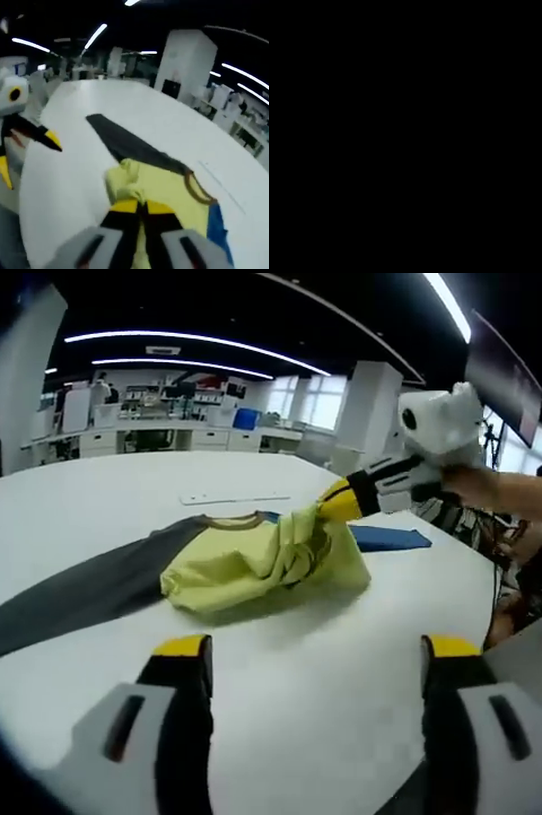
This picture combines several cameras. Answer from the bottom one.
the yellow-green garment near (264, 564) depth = 29 cm.
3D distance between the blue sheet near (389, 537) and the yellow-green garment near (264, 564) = 37 cm.
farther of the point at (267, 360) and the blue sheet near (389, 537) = The point at (267, 360).
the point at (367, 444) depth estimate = 396 cm.
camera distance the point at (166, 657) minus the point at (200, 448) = -217 cm.
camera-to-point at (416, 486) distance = 18 cm.
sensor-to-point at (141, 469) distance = 69 cm.
